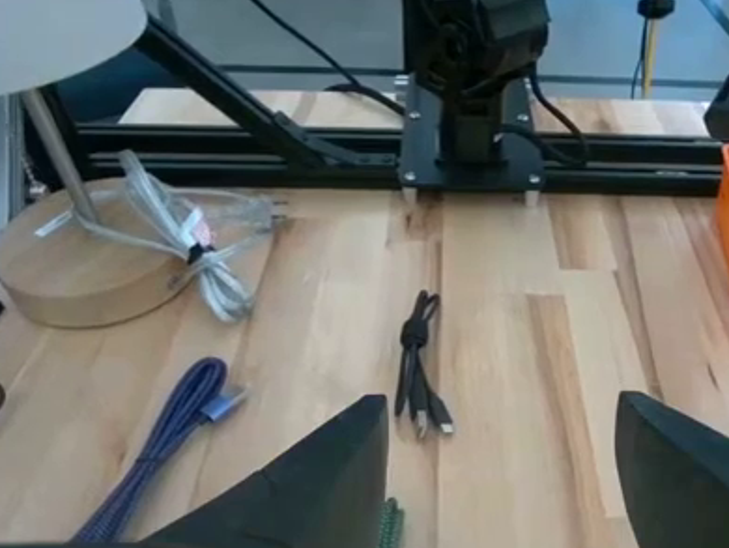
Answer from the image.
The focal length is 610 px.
lateral correction for the wooden disc near (83,281)	left 0.26m
depth reading for the wooden disc near (83,281)	0.41m
